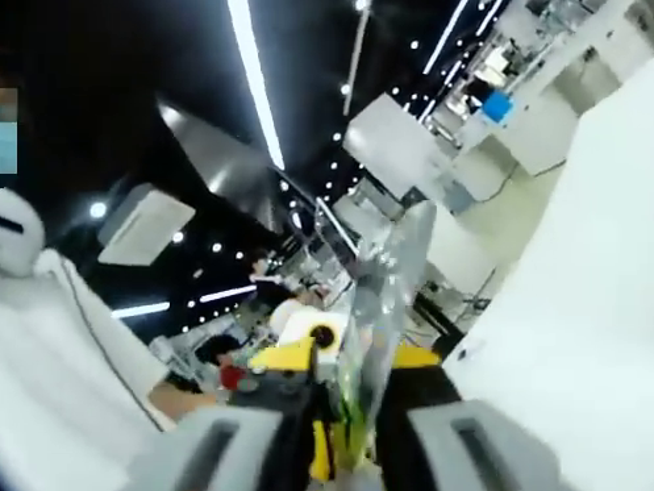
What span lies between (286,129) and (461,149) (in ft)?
8.09

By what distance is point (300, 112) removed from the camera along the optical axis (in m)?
3.41

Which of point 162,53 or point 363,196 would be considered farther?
point 363,196

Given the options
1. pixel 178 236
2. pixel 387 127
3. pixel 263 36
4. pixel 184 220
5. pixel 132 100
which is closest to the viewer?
pixel 132 100

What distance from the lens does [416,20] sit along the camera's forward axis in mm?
2975

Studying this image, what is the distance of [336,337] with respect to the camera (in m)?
0.22

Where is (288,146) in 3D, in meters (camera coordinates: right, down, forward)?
(-0.590, -1.476, 3.937)

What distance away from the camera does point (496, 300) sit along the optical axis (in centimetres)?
48.3

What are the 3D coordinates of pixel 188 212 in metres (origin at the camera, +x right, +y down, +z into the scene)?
(-1.495, -0.323, 2.694)

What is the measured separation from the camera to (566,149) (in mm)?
1660

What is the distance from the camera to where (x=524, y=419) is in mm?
219

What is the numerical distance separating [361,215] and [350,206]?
289mm

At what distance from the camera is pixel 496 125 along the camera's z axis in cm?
220.6

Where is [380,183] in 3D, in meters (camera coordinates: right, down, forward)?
(1.050, -1.202, 5.203)

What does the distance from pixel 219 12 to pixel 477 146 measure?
331.0 centimetres

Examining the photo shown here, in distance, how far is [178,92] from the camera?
1820 millimetres

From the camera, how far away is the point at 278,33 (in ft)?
6.54

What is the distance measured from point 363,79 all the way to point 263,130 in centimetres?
205.3

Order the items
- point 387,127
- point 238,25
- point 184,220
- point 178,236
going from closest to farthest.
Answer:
1. point 238,25
2. point 184,220
3. point 178,236
4. point 387,127

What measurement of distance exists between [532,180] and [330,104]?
295.6 cm

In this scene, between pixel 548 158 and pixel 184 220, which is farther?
pixel 184 220

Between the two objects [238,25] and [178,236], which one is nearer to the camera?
[238,25]

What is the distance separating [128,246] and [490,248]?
354.3cm
